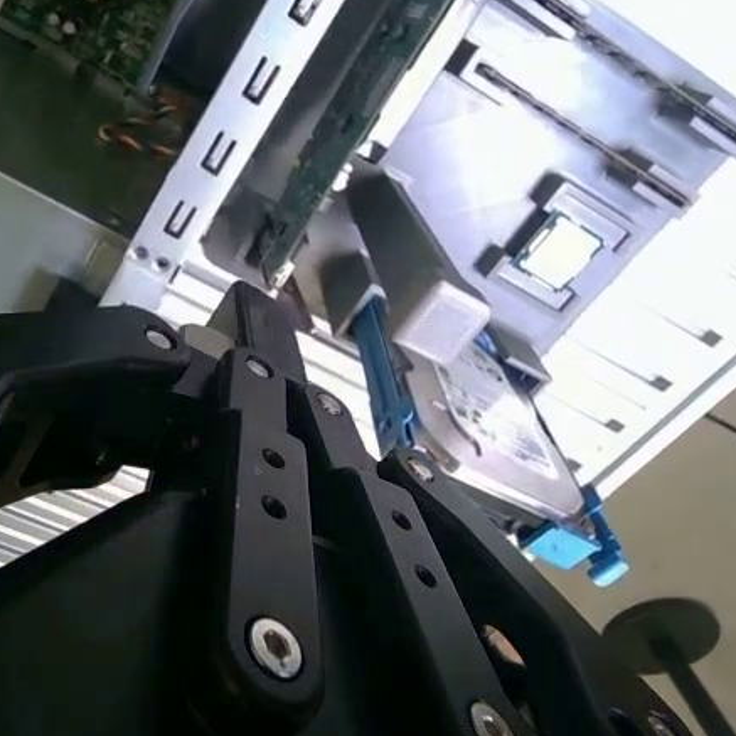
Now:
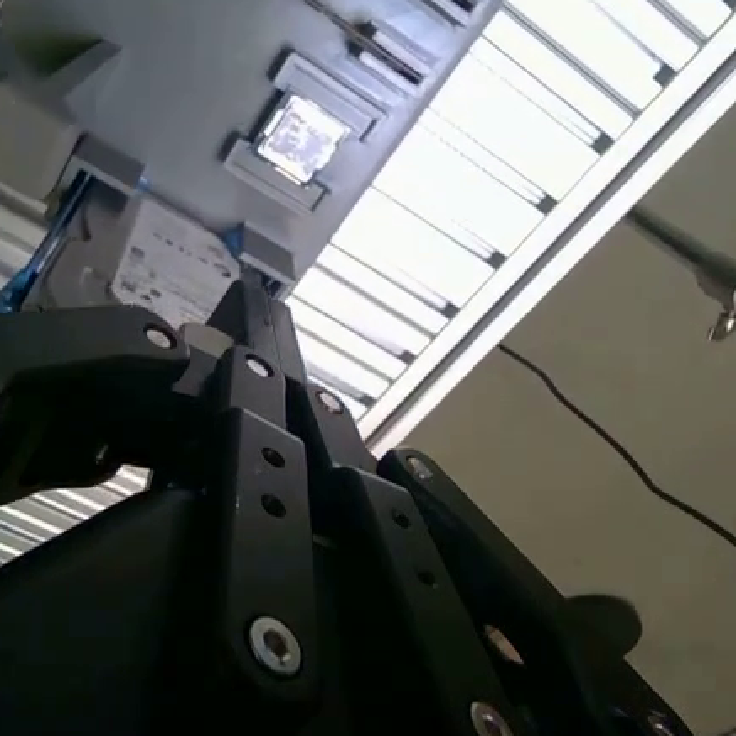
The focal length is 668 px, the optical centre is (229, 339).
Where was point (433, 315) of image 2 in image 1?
[647, 390]
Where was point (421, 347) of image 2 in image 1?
[632, 418]
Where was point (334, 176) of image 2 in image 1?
[583, 281]
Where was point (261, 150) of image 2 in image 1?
[523, 264]
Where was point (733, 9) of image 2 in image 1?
out of view
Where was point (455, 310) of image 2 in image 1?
[667, 384]
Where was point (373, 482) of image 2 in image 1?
on the gripper
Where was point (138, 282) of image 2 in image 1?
[460, 403]
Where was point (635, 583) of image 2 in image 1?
[712, 584]
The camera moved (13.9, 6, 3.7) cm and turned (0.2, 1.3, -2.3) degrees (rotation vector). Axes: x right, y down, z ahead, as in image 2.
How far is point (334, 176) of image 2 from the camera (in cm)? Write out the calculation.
Same point in image 1: (583, 281)
Lens distortion: small
Corrected for the turn = (583, 281) rotated by (-0.2, -1.3, 2.3) degrees = (566, 298)
Disparity in x = 566 - 334 = 232 px
Pixels from centre = 566 - 229 = 337 px
Depth = (focal length · move right - pixels from centre · move ahead) / disparity = (668 · 13.9 - 337 · 3.7) / 232 = (9285.2 - 1246.9) / 232 = 8038.3 / 232 = 34.6 cm
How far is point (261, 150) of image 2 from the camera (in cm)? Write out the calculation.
Same point in image 1: (523, 264)
Lens distortion: small
Corrected for the turn = (523, 264) rotated by (-0.2, -1.3, 2.3) degrees = (508, 279)
Disparity in x = 508 - 261 = 247 px
Pixels from centre = 508 - 229 = 279 px
Depth = (focal length · move right - pixels from centre · move ahead) / disparity = (668 · 13.9 - 279 · 3.7) / 247 = (9285.2 - 1032.3) / 247 = 8252.9 / 247 = 33.4 cm
